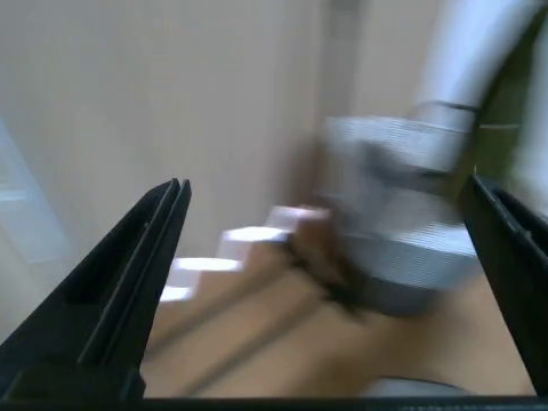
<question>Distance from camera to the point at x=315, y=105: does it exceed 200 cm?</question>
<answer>No.</answer>
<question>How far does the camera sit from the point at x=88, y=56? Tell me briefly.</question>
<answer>Maybe 67.6 cm.</answer>
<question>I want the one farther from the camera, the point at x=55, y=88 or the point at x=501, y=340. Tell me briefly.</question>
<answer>The point at x=501, y=340.</answer>
